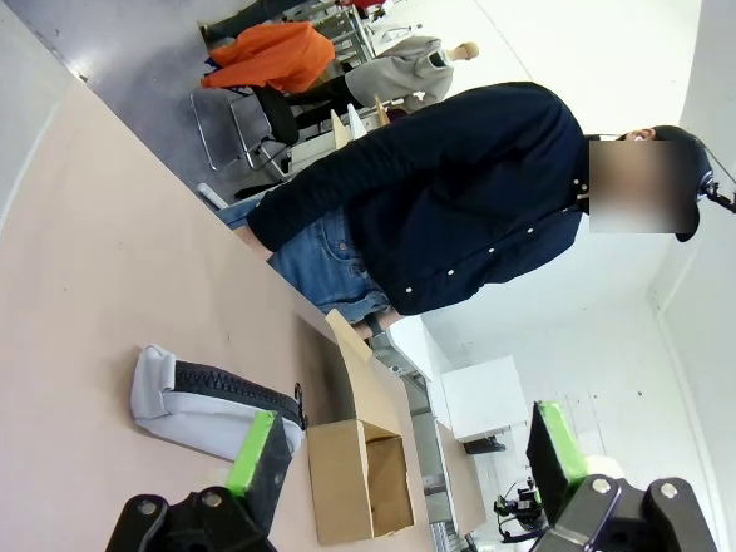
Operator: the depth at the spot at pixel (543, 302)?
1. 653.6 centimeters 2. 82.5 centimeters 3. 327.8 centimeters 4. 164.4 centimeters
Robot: 3
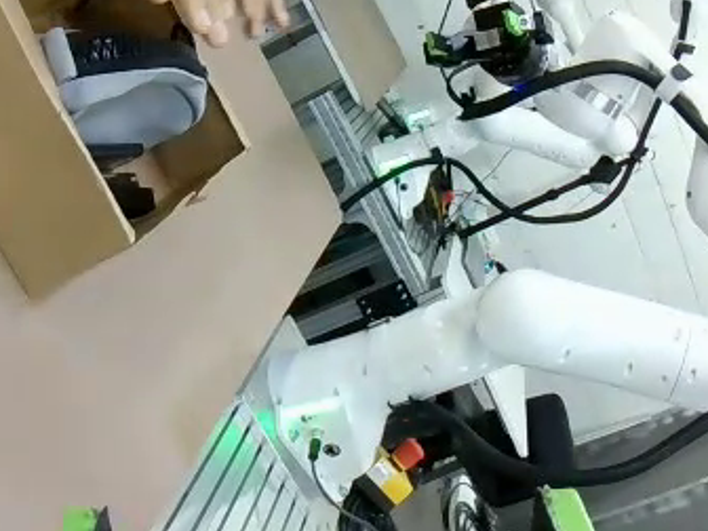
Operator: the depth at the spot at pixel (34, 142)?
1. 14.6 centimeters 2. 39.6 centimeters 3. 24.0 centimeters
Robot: 2
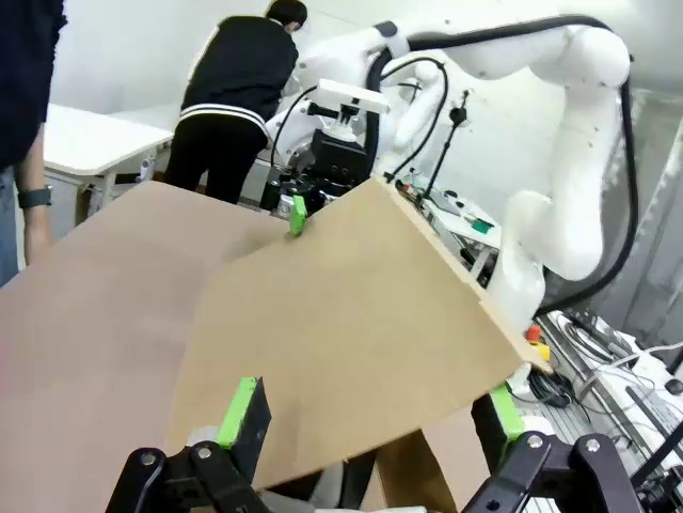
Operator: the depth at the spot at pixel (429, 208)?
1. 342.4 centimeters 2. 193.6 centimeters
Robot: 2
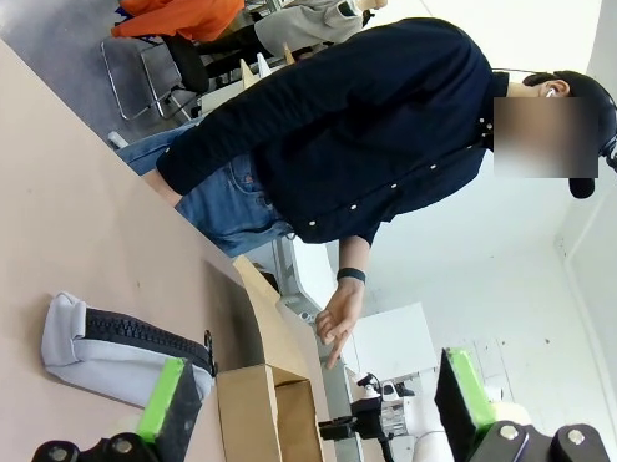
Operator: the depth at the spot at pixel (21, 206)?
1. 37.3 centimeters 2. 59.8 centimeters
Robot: 1
